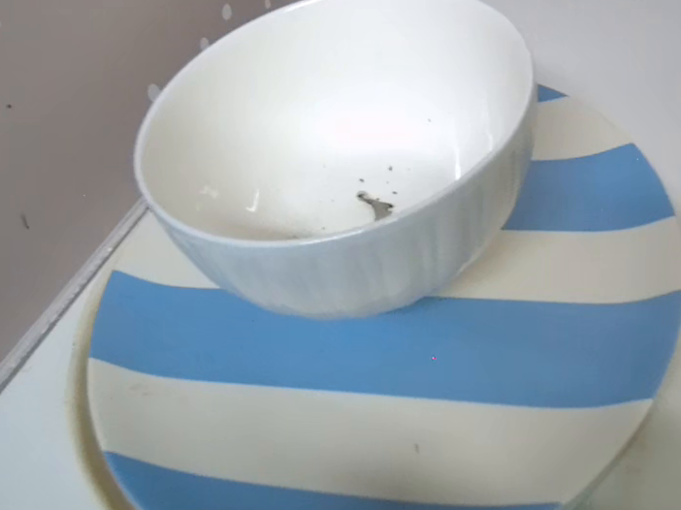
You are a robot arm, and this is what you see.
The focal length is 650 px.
**Question:** Could you tell me the width of the white bowl at (357, 107)? In centimeters, please. Round it. Digits only.
**Answer:** 11

**Question:** Along the viewing direction, how far away is the striped plate at (350, 454)? In centimeters, please. Round it. Digits only.
**Answer:** 19

**Question:** The striped plate at (350, 454) and the white bowl at (357, 107): distance? In centimeters, please. Round it. Digits only.
**Answer:** 12

